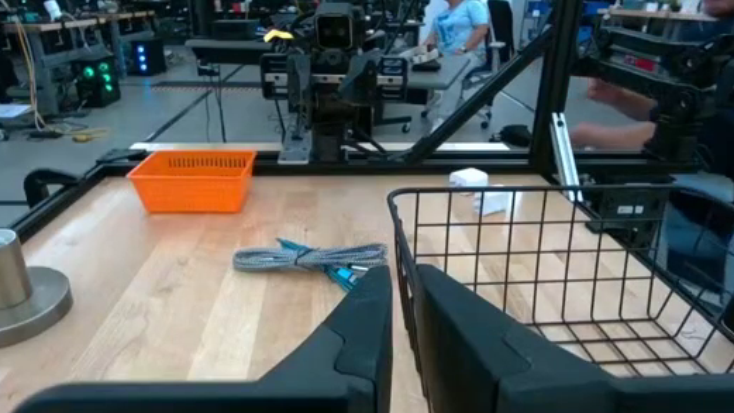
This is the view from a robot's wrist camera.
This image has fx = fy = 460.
Depth comparison of point (316,367) and point (428,143): the farther is point (428,143).
Looking at point (654,168) and point (378,65), the one further back is point (654,168).
The distance from the camera to point (681,172) is 31 inches.
The real-world distance between point (316,367) and point (428,143) is approximately 28 inches.
Seen from the camera, point (364,210) lies at a depth of 25 inches.
From point (681,172) to point (150,278) it is 33 inches.
Point (150,278) lies at roughly 19 inches from the camera.
